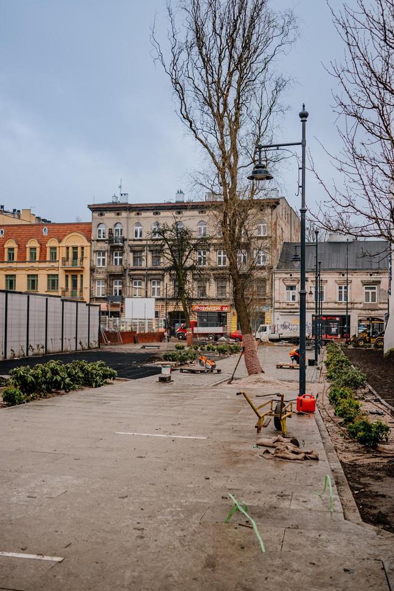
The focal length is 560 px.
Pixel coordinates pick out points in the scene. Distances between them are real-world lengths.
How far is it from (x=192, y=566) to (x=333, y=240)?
64.1 metres

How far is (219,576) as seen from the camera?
14.3ft

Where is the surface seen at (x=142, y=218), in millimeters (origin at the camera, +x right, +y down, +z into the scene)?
(-6589, -9372, 67544)

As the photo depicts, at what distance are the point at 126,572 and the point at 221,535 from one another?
1093 millimetres

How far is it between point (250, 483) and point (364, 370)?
2109cm

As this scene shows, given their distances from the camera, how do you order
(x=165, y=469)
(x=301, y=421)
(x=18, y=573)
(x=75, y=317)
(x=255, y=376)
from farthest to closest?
(x=75, y=317), (x=255, y=376), (x=301, y=421), (x=165, y=469), (x=18, y=573)

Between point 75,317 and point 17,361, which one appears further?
point 75,317

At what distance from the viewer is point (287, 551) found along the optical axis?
15.8ft

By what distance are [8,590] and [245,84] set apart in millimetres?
19681

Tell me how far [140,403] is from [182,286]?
3873cm

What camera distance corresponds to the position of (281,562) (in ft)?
15.1

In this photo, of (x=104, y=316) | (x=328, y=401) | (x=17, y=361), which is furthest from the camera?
(x=104, y=316)

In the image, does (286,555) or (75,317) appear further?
(75,317)

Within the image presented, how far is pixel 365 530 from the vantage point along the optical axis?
211 inches

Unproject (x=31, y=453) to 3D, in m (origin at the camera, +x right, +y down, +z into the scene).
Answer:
(-2.45, 2.33, 8.24)

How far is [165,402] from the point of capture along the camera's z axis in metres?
14.4

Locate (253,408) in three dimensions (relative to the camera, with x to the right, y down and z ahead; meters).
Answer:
(1.00, 1.99, 9.82)

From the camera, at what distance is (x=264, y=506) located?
5978 mm

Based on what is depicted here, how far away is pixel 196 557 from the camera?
4.68m

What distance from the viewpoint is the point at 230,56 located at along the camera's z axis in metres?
20.3

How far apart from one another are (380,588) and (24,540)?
3015mm

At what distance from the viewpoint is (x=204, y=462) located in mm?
7901

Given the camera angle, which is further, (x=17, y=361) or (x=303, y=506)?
(x=17, y=361)
